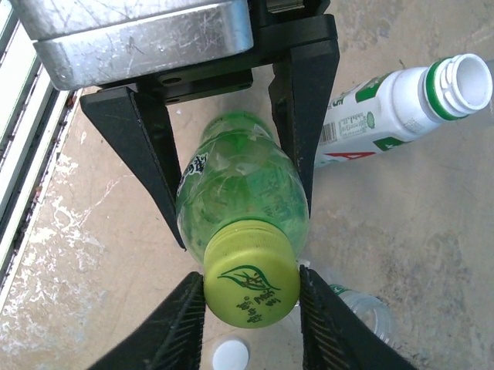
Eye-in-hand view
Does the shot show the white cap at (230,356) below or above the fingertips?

The white cap at (230,356) appears below the fingertips in the shot.

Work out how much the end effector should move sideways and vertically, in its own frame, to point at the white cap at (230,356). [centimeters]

Move 2.0 centimeters left and 23.0 centimeters down.

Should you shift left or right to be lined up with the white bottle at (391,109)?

It's right for the white bottle at (391,109).

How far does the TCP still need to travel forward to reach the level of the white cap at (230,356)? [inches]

Estimated 4.8 inches.

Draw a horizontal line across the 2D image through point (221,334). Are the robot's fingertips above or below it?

The robot's fingertips appear above point (221,334) in the 2D image.

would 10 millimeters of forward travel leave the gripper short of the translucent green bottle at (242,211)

yes

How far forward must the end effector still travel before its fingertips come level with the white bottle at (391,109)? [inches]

Around 5.6 inches to go.

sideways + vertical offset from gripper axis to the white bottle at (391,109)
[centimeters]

Shift 9.8 centimeters right and 2.1 centimeters up.

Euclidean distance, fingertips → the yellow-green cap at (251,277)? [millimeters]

Distance is 6 millimeters.

